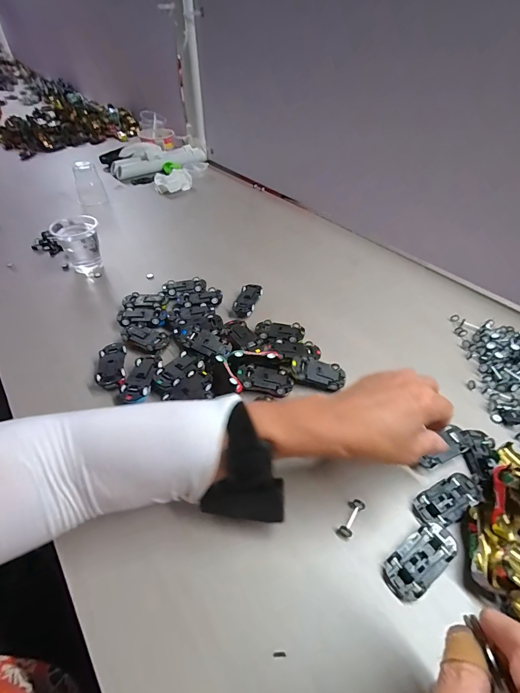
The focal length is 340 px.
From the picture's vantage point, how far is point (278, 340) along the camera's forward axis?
0.43 meters

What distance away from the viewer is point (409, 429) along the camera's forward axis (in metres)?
0.27

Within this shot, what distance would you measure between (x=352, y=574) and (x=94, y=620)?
196 mm

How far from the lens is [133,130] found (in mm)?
1036

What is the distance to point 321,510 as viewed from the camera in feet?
1.03

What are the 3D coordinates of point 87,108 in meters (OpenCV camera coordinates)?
(-0.516, -0.711, 0.975)

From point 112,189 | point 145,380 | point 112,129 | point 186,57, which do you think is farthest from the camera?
point 112,129

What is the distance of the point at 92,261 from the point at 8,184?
0.56 meters

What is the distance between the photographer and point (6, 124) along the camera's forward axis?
36.22 inches

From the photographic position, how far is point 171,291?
0.49 m

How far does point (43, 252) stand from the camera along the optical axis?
579 millimetres

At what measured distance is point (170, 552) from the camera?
28.7 cm

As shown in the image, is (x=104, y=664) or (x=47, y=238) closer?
(x=104, y=664)

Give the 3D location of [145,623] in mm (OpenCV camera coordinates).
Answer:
(-84, 203, 263)

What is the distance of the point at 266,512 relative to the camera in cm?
28.6

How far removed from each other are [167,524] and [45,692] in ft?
0.59

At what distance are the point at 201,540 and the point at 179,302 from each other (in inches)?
11.94

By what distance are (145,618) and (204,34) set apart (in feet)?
3.77

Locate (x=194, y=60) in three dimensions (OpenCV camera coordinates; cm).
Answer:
(-17.0, -74.3, 84.1)

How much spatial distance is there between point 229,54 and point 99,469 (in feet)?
3.45

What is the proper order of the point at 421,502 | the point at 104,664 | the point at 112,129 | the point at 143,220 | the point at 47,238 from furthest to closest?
the point at 112,129
the point at 143,220
the point at 47,238
the point at 421,502
the point at 104,664

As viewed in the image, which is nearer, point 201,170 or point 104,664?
point 104,664
